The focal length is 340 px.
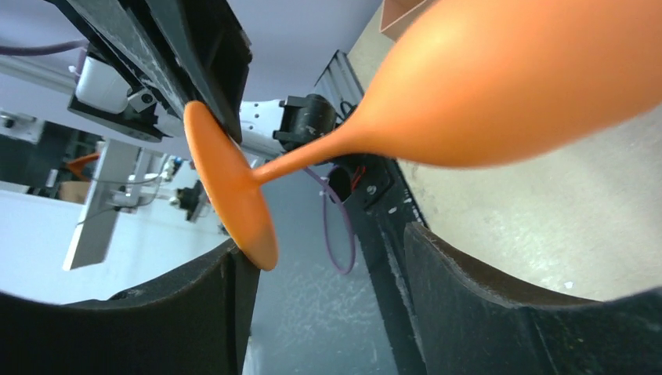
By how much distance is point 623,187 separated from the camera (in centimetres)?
26.1

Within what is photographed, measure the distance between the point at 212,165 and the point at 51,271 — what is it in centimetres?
278.7

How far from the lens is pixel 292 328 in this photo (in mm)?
605

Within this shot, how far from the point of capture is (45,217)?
7.905 ft

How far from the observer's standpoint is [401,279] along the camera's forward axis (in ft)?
1.384

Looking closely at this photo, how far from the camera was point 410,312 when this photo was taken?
0.395 meters

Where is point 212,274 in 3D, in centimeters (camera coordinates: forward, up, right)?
(8.9, -2.3, -3.1)

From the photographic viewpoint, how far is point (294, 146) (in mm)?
475

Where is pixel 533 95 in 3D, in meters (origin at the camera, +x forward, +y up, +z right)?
(0.097, 0.027, 0.058)

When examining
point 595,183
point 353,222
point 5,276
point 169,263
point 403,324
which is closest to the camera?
point 595,183

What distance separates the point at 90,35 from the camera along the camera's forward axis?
0.588 ft

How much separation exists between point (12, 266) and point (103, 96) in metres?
2.460

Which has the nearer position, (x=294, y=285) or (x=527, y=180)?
(x=527, y=180)

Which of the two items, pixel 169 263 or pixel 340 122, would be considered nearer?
pixel 340 122

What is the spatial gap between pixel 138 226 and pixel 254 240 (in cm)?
307.1

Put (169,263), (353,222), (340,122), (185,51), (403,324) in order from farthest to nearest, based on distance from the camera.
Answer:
(169,263) → (340,122) → (353,222) → (403,324) → (185,51)

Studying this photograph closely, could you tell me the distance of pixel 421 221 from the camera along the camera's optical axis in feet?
1.400

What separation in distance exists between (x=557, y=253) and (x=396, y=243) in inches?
7.71

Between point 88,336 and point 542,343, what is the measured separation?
6.9cm

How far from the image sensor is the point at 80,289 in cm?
221.9

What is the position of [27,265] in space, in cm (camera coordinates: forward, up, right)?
(215.4, -49.3, -192.0)

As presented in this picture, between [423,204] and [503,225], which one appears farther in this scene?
[423,204]

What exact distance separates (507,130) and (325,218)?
508 millimetres
